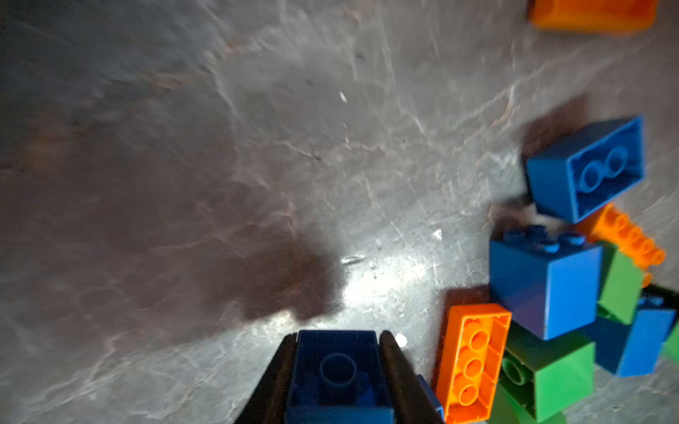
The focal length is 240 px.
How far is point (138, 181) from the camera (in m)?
0.090
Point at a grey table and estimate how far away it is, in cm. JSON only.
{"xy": [220, 165], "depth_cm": 9.6}
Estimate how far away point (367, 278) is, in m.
0.121
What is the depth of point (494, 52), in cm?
11.6
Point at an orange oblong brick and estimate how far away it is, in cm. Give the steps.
Location: (474, 361)
Opposite edges: (438, 357), (500, 370)
Apparent size = sqrt((500 - 438)^2 + (370 - 357)^2) = 63 px
Real size: about 3.4 cm
Depth = focal length * real size / apparent size = 240 * 3.4 / 63 = 13.0 cm
